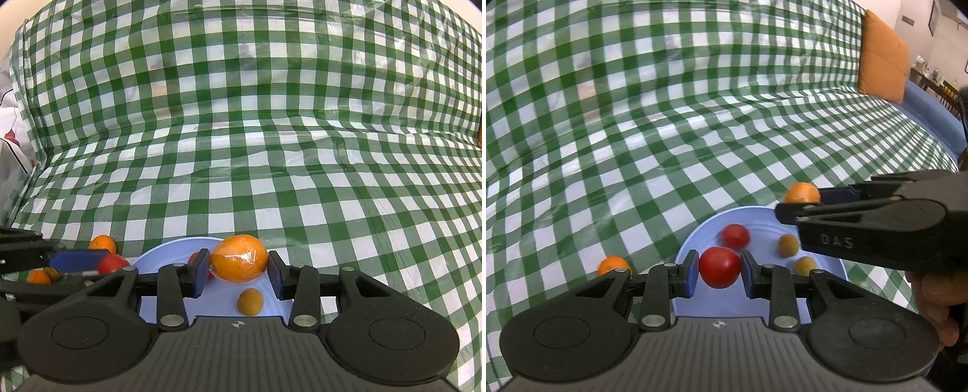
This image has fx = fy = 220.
* **distance from the plastic-wrapped orange @ [240, 258] to the plate @ [163, 256]:** 15 centimetres
* **the plastic-wrapped orange @ [240, 258] z distance from camera:** 13 centimetres
* **farther of the plate @ [163, 256] and pixel [165, 159]:** pixel [165, 159]
